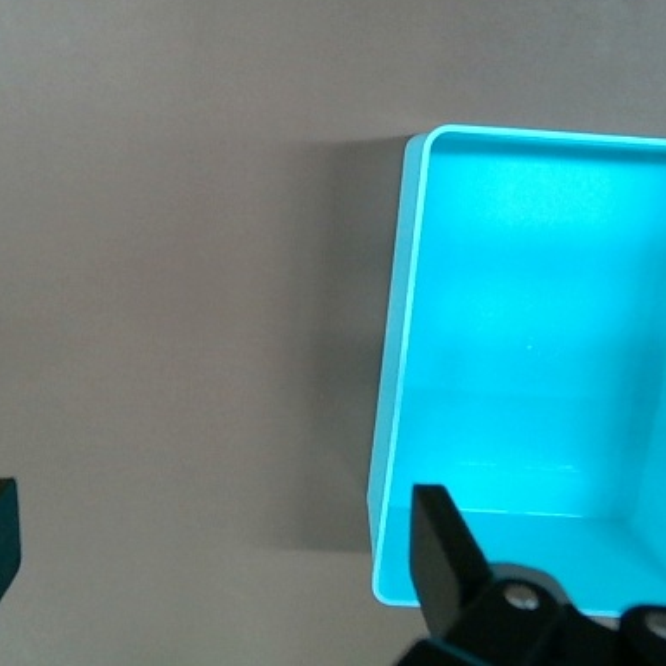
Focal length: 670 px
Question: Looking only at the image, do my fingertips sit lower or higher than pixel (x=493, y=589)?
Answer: Higher

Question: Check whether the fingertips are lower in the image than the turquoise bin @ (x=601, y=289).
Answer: Yes

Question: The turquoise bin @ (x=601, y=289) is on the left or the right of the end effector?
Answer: Right

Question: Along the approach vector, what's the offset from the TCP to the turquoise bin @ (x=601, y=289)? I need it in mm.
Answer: 341 mm

